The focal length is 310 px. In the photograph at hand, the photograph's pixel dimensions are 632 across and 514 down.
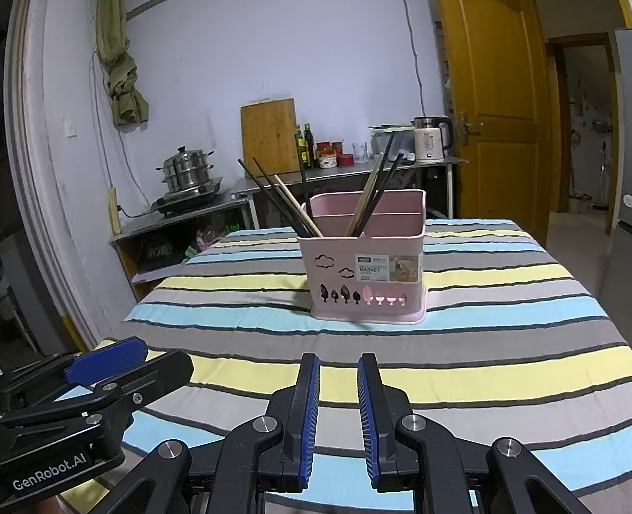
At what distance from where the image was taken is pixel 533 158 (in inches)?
61.78

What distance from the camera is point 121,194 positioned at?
1.464m

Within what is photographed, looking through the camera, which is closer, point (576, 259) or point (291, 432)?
point (291, 432)

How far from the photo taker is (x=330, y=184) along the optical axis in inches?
69.13

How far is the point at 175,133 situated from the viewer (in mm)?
1614

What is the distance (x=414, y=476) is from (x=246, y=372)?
28.9cm

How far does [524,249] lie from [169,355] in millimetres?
547

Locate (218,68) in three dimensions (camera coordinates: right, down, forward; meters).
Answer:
(-0.586, -1.114, 1.524)

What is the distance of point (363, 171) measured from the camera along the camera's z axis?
139.1 centimetres

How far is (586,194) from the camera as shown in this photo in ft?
8.450

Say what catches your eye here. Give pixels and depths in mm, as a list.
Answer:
- basket (363, 270): 347 mm

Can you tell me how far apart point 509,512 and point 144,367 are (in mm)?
147

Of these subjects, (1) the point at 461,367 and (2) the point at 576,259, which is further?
(2) the point at 576,259

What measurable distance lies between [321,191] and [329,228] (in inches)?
55.17

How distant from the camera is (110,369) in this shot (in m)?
0.154

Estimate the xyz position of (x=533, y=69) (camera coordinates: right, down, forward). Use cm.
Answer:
(133.0, -123.9, 133.7)

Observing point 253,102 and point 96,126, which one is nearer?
point 96,126

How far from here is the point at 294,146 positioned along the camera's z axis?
65.85 inches
